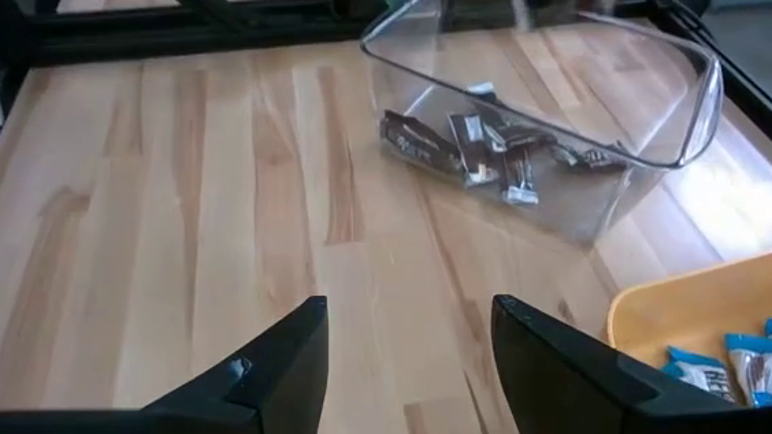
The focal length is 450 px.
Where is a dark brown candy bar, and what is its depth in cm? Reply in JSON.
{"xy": [419, 144], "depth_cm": 38.0}
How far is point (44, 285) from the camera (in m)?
0.321
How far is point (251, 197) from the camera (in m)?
0.373
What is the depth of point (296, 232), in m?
0.354
